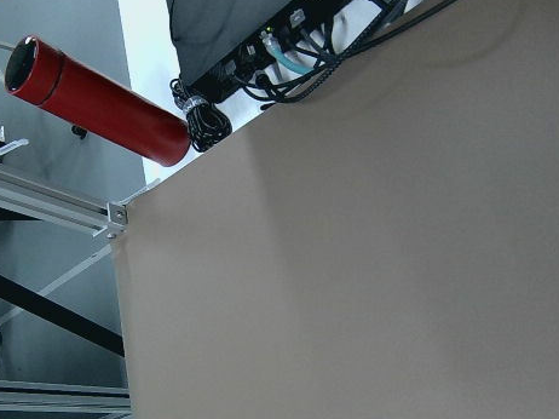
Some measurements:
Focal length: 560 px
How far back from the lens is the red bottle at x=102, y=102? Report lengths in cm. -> 61.5 centimetres
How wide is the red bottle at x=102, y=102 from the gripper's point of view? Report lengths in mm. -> 63 millimetres
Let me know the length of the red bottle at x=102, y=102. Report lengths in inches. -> 9.0 inches
